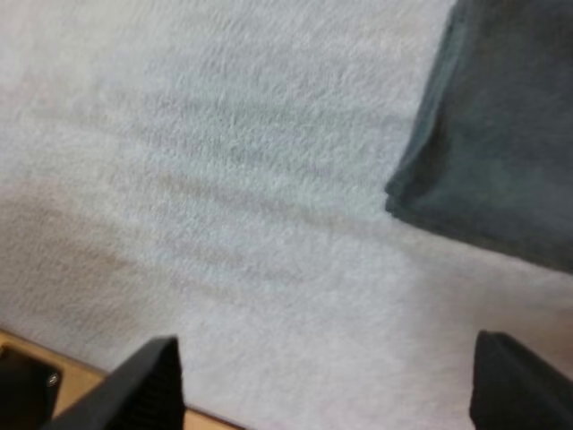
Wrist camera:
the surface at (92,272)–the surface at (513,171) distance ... 31.7 centimeters
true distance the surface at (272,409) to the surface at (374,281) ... 10.4 centimeters
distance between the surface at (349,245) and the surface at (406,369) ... 8.0 centimeters
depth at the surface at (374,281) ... 32.9 centimeters
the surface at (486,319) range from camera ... 29.8 centimeters
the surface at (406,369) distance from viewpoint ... 31.2 centimeters
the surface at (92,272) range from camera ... 43.5 centimeters
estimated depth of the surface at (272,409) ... 34.5 centimeters
